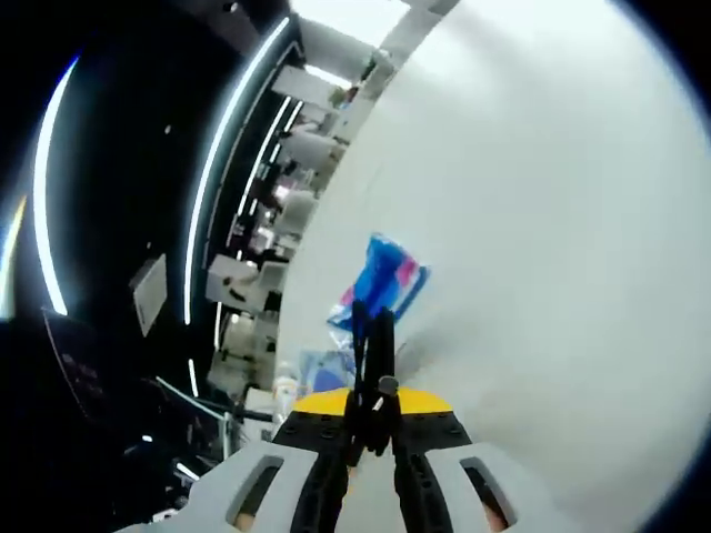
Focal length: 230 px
**Question:** How far from the camera would you say the blue packet near [383, 283] is? No need to be exact.
**Answer:** Approximately 25 centimeters.

**Question:** Tell which is farther away: the spot at pixel [377, 250] or the spot at pixel [506, 277].
**Answer:** The spot at pixel [377, 250].

**Question:** What's the range from the camera to the spot at pixel [432, 418]? No need to be exact.
**Answer:** Approximately 7 centimeters.

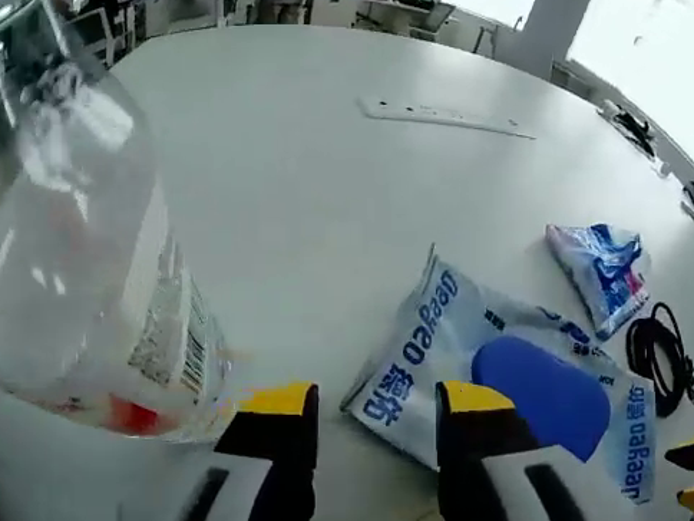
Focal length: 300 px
**Question:** How far from the camera would you say the spot at pixel [433, 102] is? No need to be exact.
**Answer:** Approximately 37 centimeters.

**Question:** Tell which is farther away: the long white power strip near [448, 118] or the white counter near [326, 154].
**Answer:** The long white power strip.

**Question:** What's the range from the camera to the smaller blue-and-white packet near [602, 271]? No need to be exact.
**Answer:** Approximately 17 centimeters.

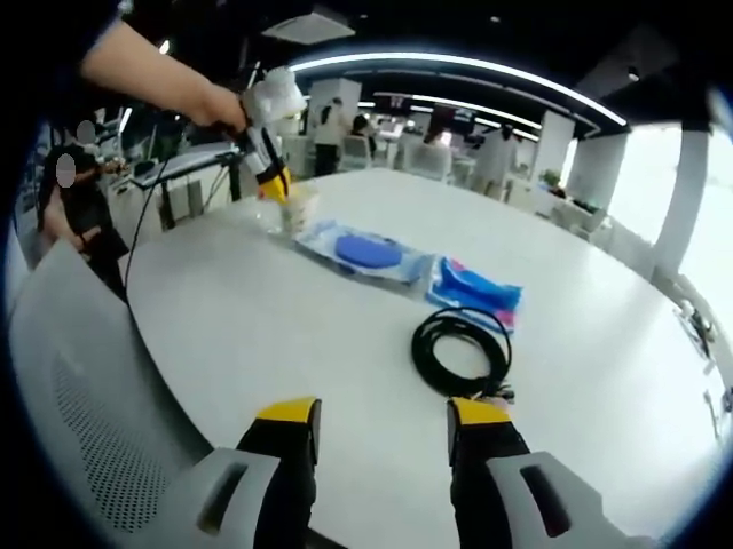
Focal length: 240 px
**Question:** How far from the camera would you say the bag near [367, 253] is? No need to be exact.
**Answer:** Approximately 36 centimeters.

**Question:** Tell which is farther away: the spot at pixel [400, 421] or the spot at pixel [262, 249].
**Answer:** The spot at pixel [262, 249].

**Question:** What's the range from the camera to the spot at pixel [535, 174]? No need to be exact.
**Answer:** Approximately 420 centimeters.

